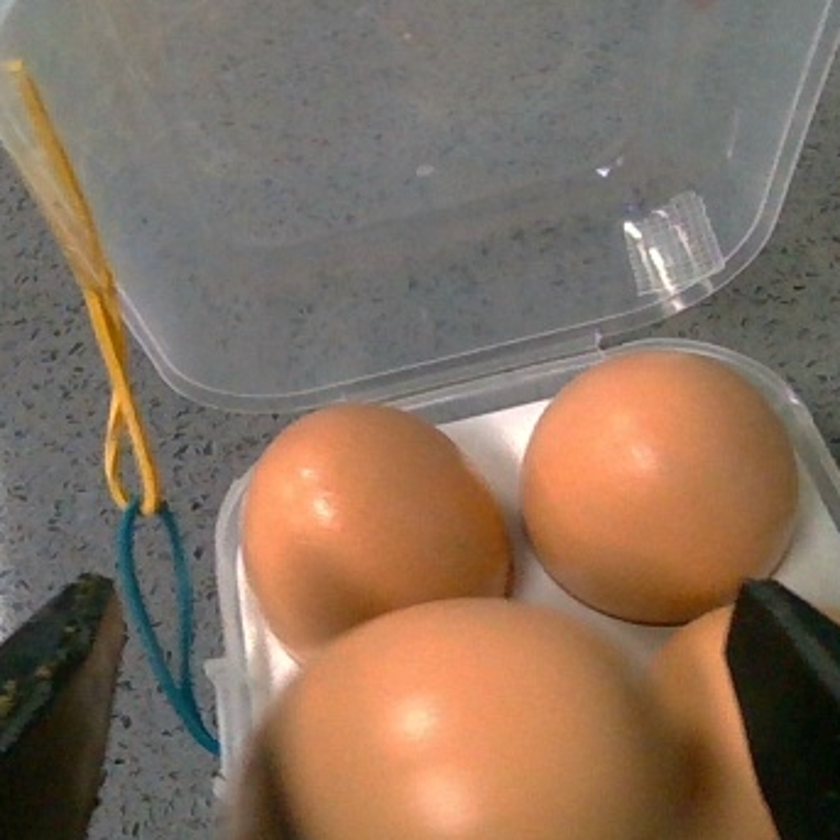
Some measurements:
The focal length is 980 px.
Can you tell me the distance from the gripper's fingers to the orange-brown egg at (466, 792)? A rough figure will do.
2 centimetres
